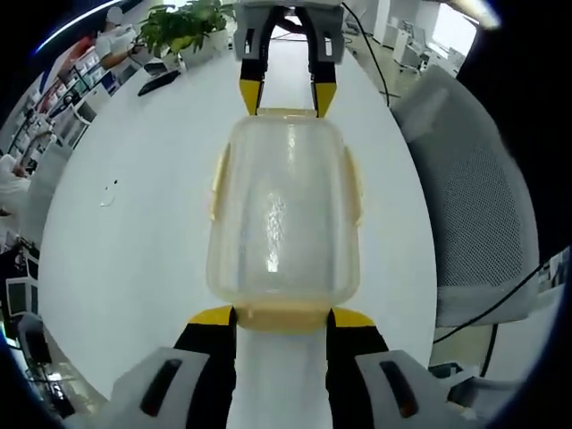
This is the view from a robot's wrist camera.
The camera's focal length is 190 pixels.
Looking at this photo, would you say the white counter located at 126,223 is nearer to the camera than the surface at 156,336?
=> no
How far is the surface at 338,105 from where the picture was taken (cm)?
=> 31.3 cm, roughly.
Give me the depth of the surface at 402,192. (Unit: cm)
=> Estimated at 24.1 cm.
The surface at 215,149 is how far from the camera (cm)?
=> About 27.9 cm from the camera.
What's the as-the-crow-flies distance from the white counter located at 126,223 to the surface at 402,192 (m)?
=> Around 0.449 m.
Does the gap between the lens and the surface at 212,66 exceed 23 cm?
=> yes
